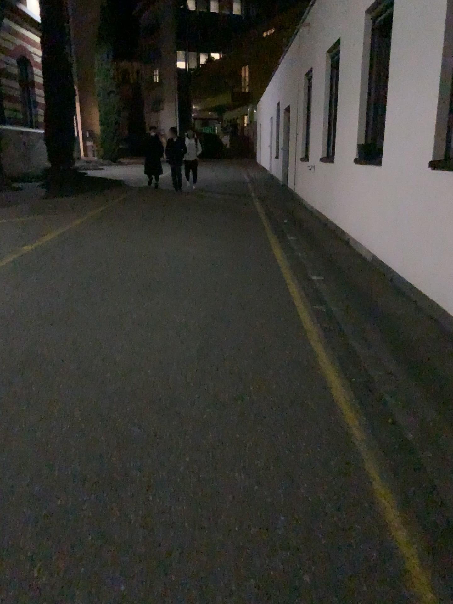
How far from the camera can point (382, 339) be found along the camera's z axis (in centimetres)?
361

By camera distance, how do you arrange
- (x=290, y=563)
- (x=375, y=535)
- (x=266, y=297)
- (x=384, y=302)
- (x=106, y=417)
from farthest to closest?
(x=266, y=297) > (x=384, y=302) > (x=106, y=417) > (x=375, y=535) > (x=290, y=563)

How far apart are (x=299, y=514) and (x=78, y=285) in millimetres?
3558

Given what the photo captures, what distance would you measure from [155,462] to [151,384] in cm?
78

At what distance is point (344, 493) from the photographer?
6.91 feet

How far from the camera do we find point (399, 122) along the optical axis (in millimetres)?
4332

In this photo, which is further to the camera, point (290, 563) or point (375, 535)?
point (375, 535)

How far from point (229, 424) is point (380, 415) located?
81cm

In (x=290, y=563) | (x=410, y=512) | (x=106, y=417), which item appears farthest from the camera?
(x=106, y=417)

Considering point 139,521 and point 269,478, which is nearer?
point 139,521

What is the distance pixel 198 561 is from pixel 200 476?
46cm

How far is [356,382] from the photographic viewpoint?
3.07 meters

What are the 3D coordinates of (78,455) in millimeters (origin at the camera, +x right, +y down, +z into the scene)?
(-681, 738, 2318)

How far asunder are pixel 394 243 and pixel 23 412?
11.6 feet

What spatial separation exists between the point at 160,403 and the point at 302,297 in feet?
7.14

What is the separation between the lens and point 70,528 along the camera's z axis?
1889mm

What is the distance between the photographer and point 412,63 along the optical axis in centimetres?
403

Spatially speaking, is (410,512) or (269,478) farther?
(269,478)

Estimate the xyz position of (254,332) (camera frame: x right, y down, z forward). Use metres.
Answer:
(0.22, 0.29, 3.84)

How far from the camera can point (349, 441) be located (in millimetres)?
2465

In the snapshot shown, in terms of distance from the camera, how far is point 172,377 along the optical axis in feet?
10.2

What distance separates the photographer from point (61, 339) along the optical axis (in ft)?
12.0

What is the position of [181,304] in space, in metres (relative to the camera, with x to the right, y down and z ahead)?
(-0.39, 0.08, 4.43)
